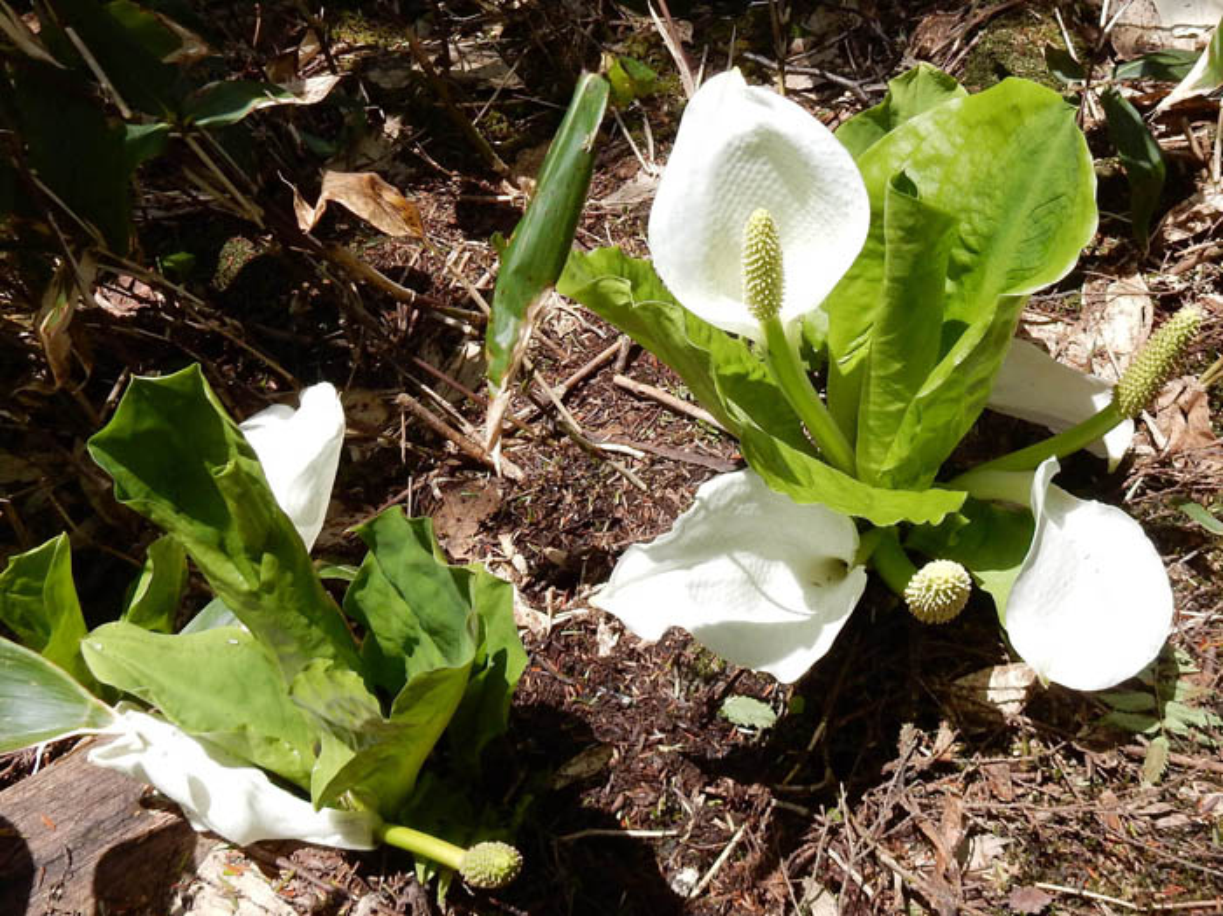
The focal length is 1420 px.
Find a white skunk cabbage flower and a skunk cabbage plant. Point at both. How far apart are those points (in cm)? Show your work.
White skunk cabbage flower: at (222, 789), depth: about 57.6 cm
Skunk cabbage plant: at (884, 374), depth: about 60.6 cm
Offset in the image plane: about 32.2 cm
Depth offset = 60.6 - 57.6 = 3.0 cm
Distance = sqrt(offset in the image plane^2 + depth offset^2) = sqrt(32.2^2 + 3.0^2) = 32.3 cm
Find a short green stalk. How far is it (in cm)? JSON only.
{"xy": [781, 343], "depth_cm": 61.1}
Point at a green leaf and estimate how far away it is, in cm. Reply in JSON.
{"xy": [989, 250], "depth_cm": 62.1}
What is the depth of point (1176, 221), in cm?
76.8
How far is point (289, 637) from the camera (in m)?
0.595
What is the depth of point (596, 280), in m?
0.612
